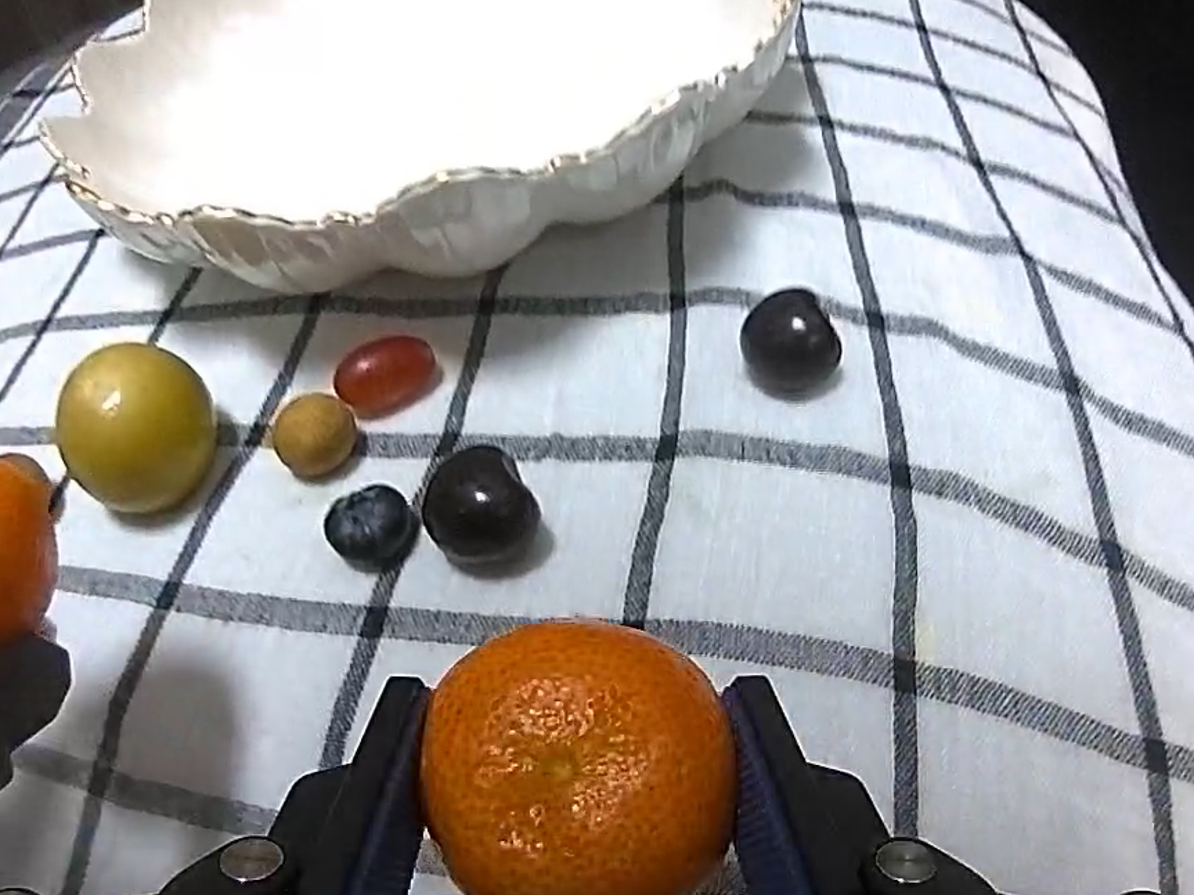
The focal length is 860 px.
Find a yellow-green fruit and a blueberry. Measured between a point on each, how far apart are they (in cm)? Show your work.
Yellow-green fruit: at (136, 419), depth ≈ 20.5 cm
Blueberry: at (367, 524), depth ≈ 20.4 cm
Difference in the image plane ≈ 7.1 cm
Depth difference = 20.5 − 20.4 = 0.1 cm
Straight-line distance = √(difference in the image plane² + depth difference²) = √(7.1² + 0.1²) = 7.1 cm
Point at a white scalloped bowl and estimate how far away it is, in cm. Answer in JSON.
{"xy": [412, 82], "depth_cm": 34.0}
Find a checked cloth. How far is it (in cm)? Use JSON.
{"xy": [1020, 581], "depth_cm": 18.5}
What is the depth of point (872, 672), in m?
0.179
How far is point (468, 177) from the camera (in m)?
0.190
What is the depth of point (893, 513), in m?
0.202
